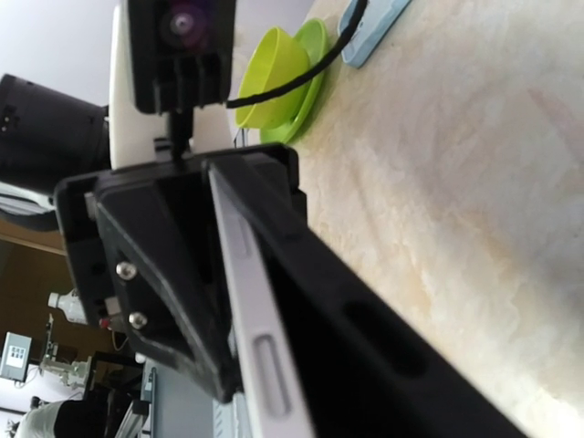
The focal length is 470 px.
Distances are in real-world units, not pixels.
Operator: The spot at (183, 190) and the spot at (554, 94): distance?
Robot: 0.165 m
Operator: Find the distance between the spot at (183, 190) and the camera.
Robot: 0.160 m
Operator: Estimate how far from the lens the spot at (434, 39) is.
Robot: 0.287 m
